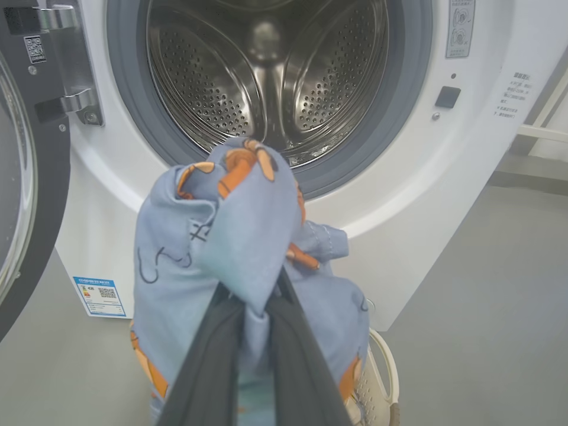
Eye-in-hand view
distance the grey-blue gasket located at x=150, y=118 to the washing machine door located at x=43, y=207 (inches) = 5.4
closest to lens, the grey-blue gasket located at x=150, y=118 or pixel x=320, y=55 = grey-blue gasket located at x=150, y=118
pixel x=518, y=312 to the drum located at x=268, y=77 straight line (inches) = 30.1
